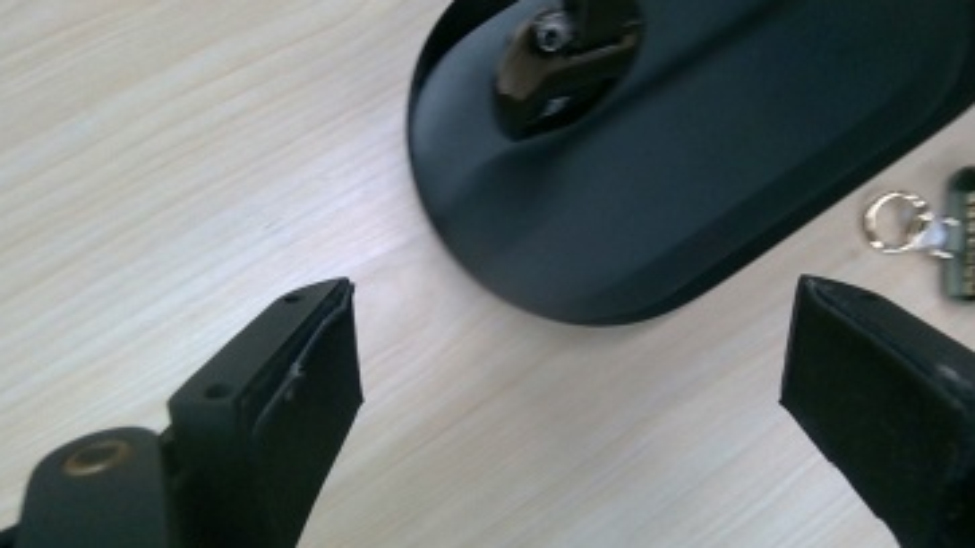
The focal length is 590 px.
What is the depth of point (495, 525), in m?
0.246
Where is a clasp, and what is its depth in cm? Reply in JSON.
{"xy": [557, 63], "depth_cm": 16.7}
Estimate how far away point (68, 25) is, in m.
0.233
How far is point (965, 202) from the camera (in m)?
0.271
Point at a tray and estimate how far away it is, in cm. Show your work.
Pixel: (756, 154)
Endpoints: (409, 138), (925, 138)
Apparent size = 925 − 409 = 516 px
Real size ≈ 22.9 cm
Depth = focal length × real size ÷ apparent size = 590 × 22.9 ÷ 516 = 26.2 cm
